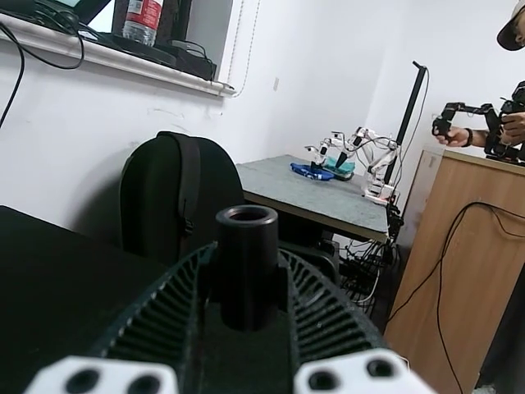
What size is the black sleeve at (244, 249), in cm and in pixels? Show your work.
Physical size ≈ 4.1 cm
Edges: (244, 205), (244, 331)
Size in pixels = 331 − 205 = 126 px
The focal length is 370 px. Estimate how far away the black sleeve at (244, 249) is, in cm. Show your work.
Depth = focal length × physical size / size in pixels = 370 × 4.1 / 126 = 12.0 cm
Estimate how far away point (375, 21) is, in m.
1.947
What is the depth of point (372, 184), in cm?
146.6
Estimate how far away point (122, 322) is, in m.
0.090
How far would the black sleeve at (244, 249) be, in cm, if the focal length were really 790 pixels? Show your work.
Depth = focal length × physical size / size in pixels = 790 × 4.1 / 126 = 25.7 cm
